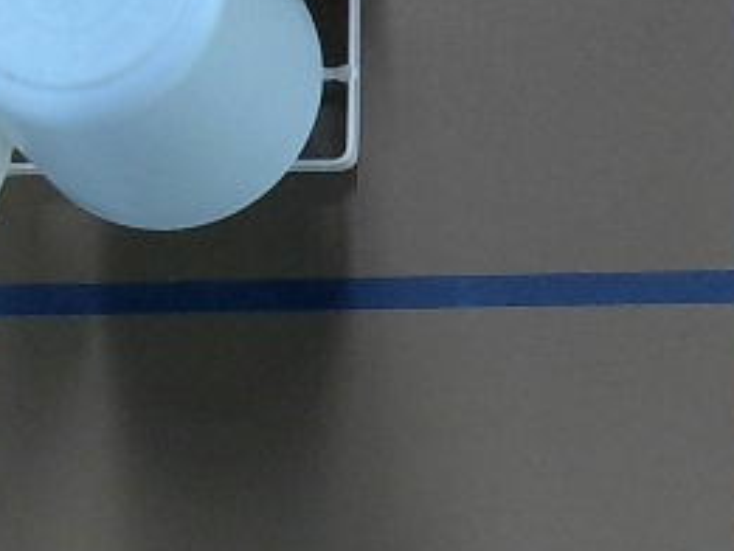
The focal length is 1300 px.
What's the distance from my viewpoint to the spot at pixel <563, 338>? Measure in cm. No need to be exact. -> 39
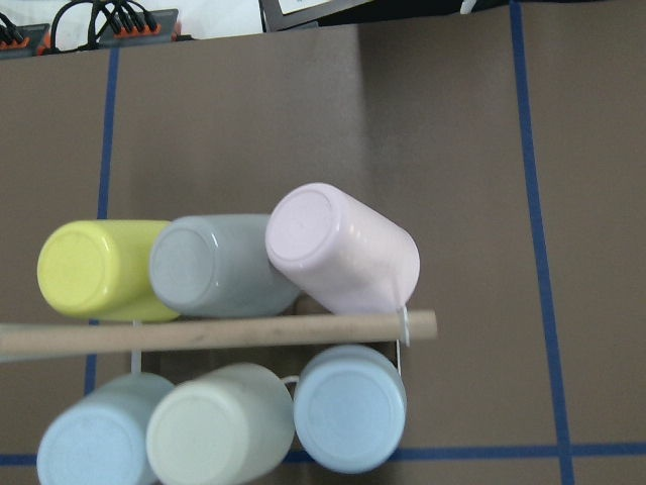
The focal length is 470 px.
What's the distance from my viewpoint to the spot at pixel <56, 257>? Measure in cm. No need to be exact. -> 27
